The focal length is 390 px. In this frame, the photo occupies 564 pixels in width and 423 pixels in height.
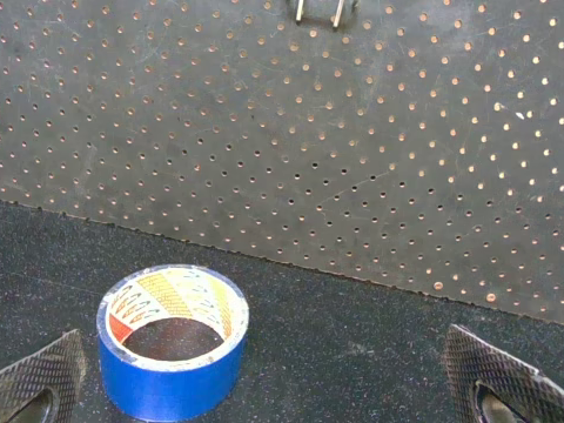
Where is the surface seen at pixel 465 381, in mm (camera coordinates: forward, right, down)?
(90, 43, 39)

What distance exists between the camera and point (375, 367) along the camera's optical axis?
29.2cm

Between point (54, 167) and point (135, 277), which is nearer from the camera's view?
point (135, 277)

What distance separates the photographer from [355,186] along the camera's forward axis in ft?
1.113

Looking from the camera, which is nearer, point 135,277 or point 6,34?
point 135,277

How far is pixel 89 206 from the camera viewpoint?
37.4cm

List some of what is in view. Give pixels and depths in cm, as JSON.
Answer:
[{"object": "tape", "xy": [173, 341], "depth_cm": 27.5}]

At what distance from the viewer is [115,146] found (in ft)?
1.136

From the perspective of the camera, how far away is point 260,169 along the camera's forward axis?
1.121 ft

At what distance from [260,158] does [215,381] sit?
18.7 centimetres

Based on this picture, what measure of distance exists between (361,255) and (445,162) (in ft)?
0.361

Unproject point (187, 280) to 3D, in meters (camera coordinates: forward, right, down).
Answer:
(0.266, -0.066, 0.048)

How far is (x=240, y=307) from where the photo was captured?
247 mm

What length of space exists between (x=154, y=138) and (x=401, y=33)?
0.218 m

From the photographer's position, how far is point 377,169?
331mm

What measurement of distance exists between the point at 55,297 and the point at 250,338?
15.4 cm

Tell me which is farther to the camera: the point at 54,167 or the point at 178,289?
the point at 54,167

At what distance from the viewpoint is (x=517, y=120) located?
0.306 meters
